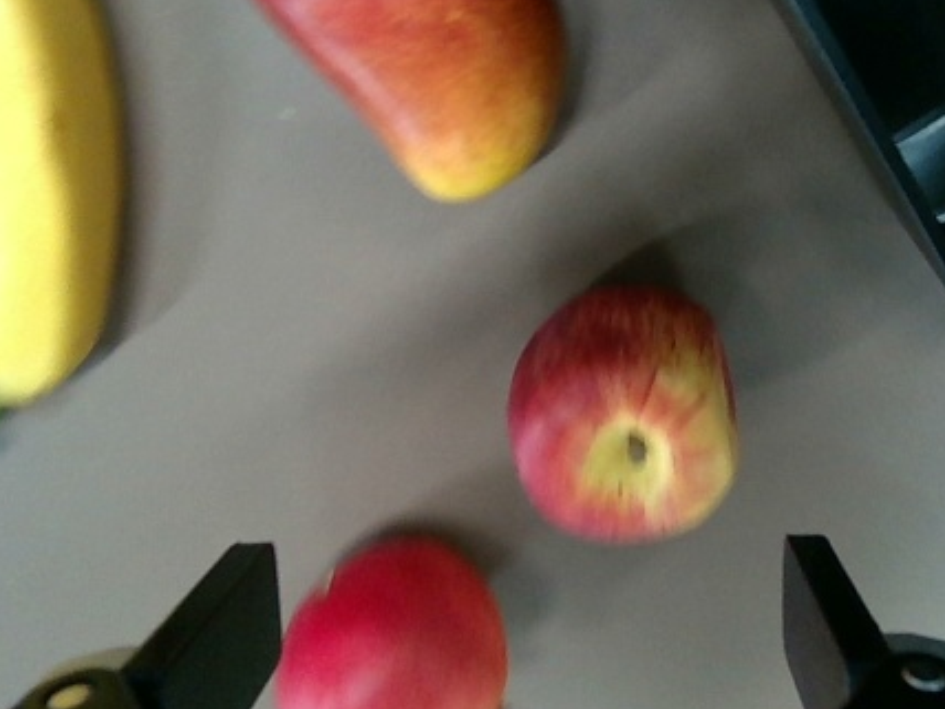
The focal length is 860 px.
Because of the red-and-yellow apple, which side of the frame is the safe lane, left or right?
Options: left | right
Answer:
left
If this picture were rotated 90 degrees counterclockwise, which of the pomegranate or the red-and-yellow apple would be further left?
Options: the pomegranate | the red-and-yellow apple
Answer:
the red-and-yellow apple
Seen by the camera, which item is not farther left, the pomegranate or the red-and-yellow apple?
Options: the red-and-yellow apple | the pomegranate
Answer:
the red-and-yellow apple
